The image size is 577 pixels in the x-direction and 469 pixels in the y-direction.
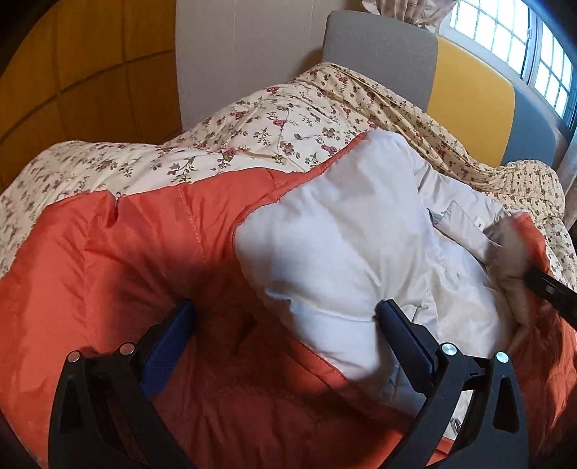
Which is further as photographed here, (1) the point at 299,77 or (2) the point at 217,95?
(2) the point at 217,95

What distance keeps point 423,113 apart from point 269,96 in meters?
0.470

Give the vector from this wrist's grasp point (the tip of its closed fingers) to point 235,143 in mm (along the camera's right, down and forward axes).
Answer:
(-81, -182, 175)

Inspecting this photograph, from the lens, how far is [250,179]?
13.4 centimetres

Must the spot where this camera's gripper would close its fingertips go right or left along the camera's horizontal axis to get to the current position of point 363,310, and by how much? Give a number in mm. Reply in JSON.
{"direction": "right", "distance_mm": 34}

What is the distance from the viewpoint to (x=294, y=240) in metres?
0.091

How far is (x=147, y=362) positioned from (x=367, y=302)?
94 millimetres

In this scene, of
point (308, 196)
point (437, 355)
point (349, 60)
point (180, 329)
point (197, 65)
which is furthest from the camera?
point (197, 65)

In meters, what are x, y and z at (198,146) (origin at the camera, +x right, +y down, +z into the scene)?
(-0.190, -0.198, 0.410)

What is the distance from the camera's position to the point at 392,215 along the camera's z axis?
4.22 inches

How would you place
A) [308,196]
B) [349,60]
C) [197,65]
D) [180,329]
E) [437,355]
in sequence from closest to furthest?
[437,355], [180,329], [308,196], [349,60], [197,65]

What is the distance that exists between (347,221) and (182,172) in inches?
6.45

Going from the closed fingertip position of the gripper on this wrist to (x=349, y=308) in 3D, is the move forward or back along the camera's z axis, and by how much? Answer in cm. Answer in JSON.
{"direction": "back", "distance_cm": 4.2}

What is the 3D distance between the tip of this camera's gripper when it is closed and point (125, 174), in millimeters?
215

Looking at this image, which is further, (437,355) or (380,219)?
(380,219)

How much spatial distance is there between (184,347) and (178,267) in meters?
0.041

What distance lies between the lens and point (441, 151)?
545mm

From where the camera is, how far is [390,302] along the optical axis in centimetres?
9.3

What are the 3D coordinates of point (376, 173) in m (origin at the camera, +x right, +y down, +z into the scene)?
(0.050, -0.038, 0.115)

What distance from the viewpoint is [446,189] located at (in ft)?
0.586

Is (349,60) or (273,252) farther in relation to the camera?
(349,60)

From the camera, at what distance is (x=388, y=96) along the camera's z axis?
52.6 centimetres

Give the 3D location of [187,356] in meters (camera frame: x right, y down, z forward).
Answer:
(-0.049, 0.057, 0.090)

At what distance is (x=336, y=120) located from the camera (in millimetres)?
440

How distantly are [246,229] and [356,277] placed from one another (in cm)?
5.3

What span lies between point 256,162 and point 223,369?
7.85 inches

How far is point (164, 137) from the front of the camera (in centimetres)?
120.1
